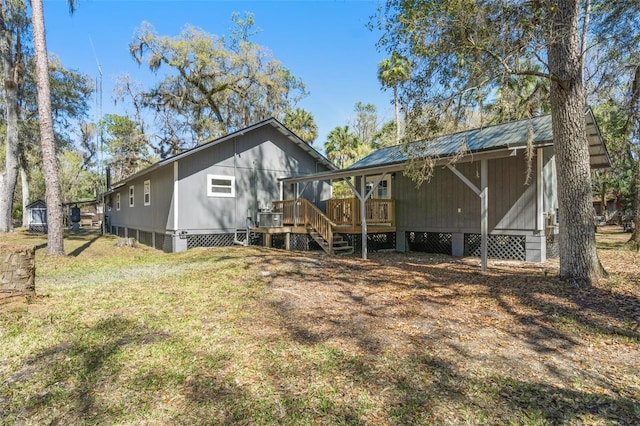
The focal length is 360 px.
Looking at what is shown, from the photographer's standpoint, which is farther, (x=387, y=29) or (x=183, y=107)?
(x=183, y=107)

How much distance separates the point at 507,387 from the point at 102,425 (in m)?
3.26

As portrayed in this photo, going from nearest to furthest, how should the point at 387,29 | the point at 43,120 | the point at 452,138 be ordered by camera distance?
the point at 387,29, the point at 43,120, the point at 452,138

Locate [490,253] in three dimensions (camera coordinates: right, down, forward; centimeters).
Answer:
(493, 117, 1045)

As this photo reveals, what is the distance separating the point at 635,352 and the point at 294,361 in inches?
143

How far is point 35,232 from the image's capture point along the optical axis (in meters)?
19.0

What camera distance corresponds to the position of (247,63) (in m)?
22.3

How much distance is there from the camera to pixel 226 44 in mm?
23734

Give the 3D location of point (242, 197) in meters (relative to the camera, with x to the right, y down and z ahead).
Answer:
(-2.95, -0.59, 13.73)

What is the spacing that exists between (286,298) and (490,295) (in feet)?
11.0

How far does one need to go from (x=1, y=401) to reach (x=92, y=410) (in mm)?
858

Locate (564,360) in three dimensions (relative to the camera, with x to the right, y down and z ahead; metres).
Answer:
(2.49, 1.50, 3.68)

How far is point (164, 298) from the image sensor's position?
586 cm

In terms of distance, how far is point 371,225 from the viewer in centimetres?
1220

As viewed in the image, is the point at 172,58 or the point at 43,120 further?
the point at 172,58

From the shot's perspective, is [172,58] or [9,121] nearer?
[9,121]

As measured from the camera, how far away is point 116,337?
423 cm

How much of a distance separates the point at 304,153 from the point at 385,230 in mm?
5529

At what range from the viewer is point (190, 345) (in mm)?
4008

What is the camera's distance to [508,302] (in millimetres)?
5555

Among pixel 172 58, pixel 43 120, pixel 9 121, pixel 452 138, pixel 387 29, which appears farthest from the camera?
pixel 172 58

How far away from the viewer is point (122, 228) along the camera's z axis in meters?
20.2

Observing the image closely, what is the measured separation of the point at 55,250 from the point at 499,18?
39.9 ft
